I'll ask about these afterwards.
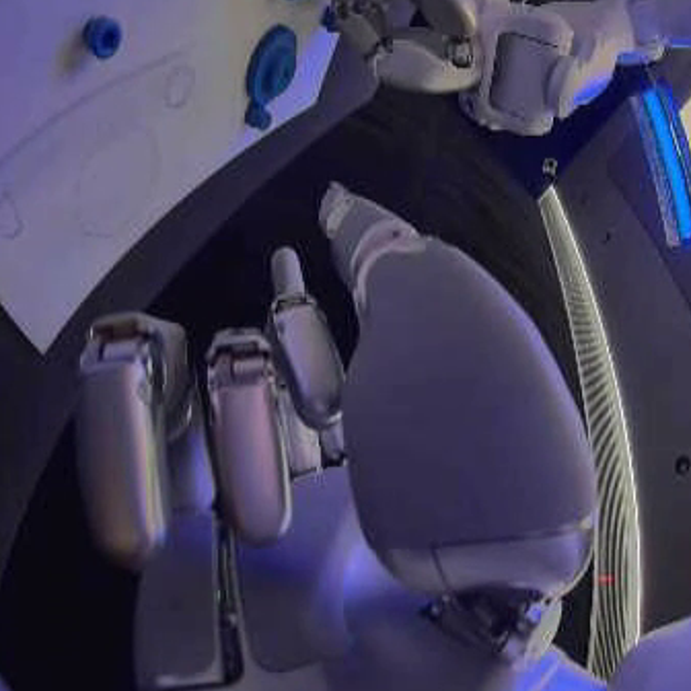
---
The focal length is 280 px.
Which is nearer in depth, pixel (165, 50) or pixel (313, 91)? pixel (165, 50)
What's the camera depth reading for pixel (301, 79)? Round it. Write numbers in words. twenty-six centimetres
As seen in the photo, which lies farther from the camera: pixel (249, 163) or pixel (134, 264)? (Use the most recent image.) pixel (249, 163)
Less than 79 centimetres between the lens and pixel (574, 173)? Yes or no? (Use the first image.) no
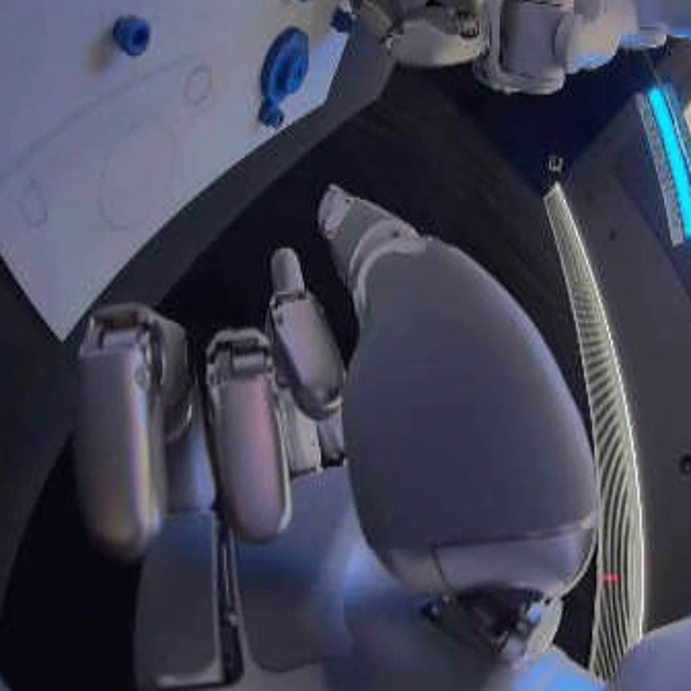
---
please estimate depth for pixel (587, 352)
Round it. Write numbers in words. one hundred twenty-eight centimetres
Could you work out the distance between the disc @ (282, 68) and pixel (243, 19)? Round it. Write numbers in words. seven centimetres
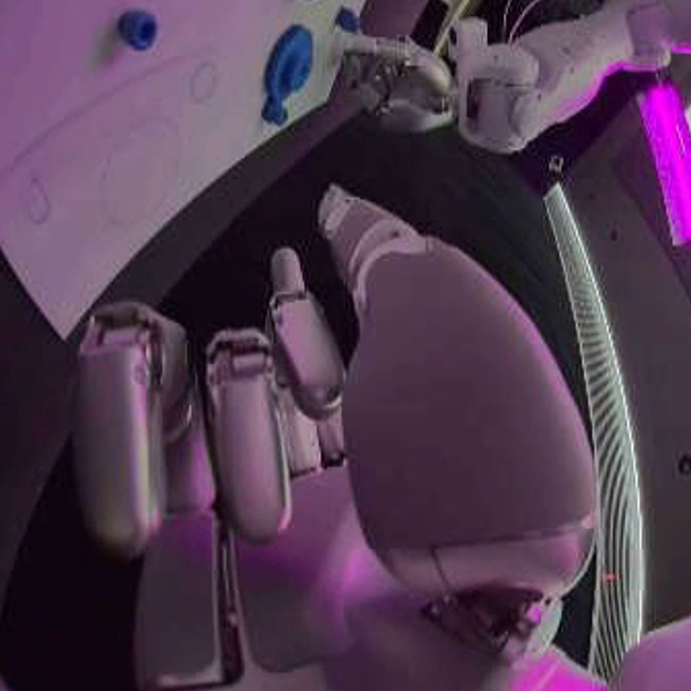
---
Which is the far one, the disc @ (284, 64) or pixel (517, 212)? pixel (517, 212)
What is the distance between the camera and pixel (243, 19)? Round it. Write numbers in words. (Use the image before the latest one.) thirteen centimetres
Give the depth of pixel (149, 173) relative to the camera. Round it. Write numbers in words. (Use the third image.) fourteen centimetres
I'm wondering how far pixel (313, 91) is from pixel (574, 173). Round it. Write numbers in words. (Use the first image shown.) two hundred seventy-nine centimetres
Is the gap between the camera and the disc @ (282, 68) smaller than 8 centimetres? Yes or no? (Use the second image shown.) no
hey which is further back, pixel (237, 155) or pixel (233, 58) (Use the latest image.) pixel (237, 155)
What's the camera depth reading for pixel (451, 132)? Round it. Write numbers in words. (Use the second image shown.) one hundred sixty-eight centimetres
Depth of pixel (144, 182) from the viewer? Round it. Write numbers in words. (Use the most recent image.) fourteen centimetres
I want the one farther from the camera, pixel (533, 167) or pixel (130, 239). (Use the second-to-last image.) pixel (533, 167)
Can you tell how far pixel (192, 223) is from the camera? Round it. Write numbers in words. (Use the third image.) twenty-three centimetres
